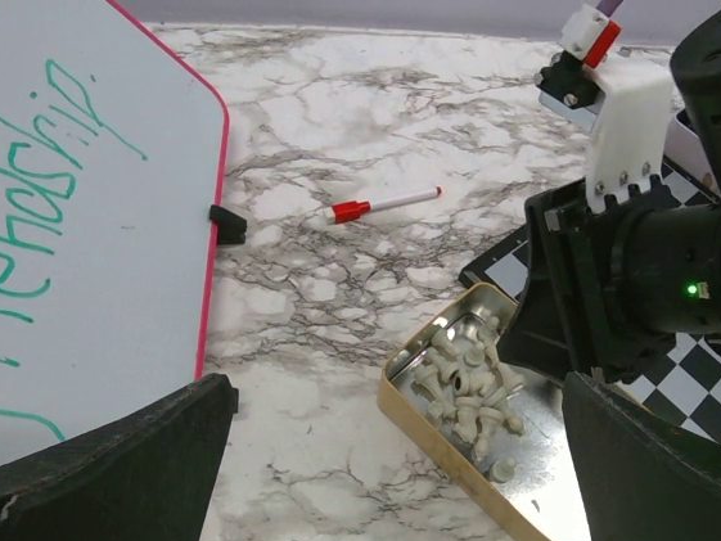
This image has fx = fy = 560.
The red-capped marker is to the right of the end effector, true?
no
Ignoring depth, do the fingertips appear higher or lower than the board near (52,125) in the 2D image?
lower
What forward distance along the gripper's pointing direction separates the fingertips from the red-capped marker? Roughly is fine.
30 cm
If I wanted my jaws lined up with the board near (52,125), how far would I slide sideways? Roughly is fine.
left by 22 cm
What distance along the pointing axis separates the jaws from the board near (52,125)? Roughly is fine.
22 cm
